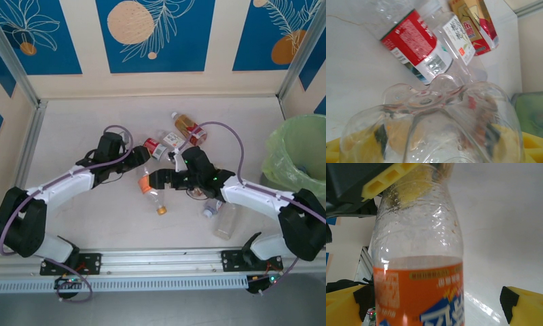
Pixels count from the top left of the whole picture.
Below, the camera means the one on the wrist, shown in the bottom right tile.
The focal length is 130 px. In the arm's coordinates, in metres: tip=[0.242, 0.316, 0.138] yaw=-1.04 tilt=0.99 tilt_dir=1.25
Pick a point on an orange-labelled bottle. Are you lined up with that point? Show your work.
Orange-labelled bottle: pixel (417, 292)
Going straight down, the gripper lands at: (435, 292)
Gap right in the picture ~ 0.007 m (measured in the arm's xy plane; from this camera angle, the point appears left of the landing spot)
Gap up in the picture ~ 0.003 m
Picture right, in the arm's axes = (cos(yaw), sin(yaw)) = (cos(-1.04), sin(-1.04)) = (0.506, -0.862)
Picture up, in the arm's axes = (-sin(yaw), cos(yaw)) = (0.862, 0.506)
Move = gap right * picture right + gap up * picture up = 0.007 * (0.506, -0.862) + 0.003 * (0.862, 0.506) = (0.006, -0.005) m
Target = tip + move = (0.242, 0.316) + (0.006, -0.005) = (0.248, 0.311) m
Distance to move = sqrt(0.006**2 + (-0.005)**2) = 0.008 m
Lined up (within 0.02 m)? 0.008 < 0.02, so yes
